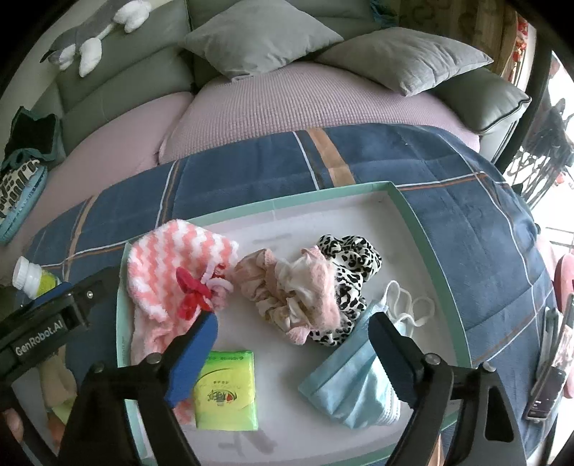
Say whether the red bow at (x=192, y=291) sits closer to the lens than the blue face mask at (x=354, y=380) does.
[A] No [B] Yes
[A] No
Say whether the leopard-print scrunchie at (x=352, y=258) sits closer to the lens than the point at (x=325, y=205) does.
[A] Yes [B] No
[A] Yes
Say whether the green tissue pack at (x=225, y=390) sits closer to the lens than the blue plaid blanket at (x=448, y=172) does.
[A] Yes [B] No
[A] Yes
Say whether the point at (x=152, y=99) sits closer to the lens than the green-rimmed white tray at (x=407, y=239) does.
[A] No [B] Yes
[A] No
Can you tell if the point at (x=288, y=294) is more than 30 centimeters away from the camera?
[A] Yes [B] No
[B] No
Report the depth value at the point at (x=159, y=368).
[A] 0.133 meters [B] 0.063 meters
[B] 0.063 meters
